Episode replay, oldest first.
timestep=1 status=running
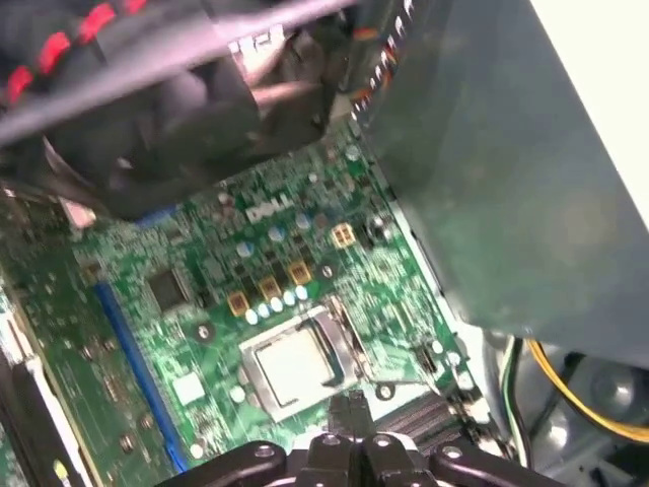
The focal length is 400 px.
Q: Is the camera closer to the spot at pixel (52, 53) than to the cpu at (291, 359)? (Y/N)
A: Y.
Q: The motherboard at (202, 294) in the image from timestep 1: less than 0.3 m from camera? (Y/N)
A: Y.
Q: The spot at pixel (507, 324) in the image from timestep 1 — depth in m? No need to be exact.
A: 0.18 m.
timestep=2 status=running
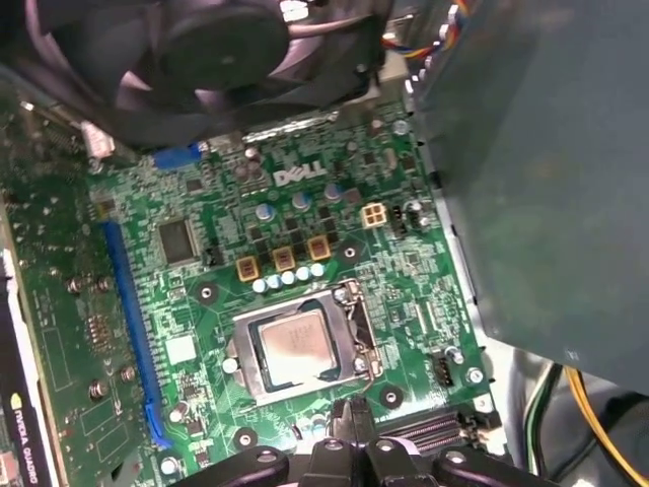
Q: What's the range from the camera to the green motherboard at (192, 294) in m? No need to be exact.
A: 0.20 m.
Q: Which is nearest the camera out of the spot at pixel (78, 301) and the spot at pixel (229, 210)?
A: The spot at pixel (78, 301).
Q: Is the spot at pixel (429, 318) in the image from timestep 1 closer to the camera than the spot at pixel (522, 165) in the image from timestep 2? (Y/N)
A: N.
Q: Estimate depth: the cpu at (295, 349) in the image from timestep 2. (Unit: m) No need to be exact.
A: 0.20 m.
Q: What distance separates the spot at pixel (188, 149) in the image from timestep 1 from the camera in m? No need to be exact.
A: 0.13 m.
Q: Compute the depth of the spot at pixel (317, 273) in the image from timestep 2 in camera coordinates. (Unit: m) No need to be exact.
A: 0.20 m.
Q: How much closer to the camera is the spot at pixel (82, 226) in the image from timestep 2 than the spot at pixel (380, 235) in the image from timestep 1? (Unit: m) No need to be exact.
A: 0.06 m.
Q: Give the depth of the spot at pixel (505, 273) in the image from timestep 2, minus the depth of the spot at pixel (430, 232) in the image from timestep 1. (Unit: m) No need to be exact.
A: -0.05 m.
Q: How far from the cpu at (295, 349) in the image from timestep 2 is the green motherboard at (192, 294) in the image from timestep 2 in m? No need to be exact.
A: 0.06 m.
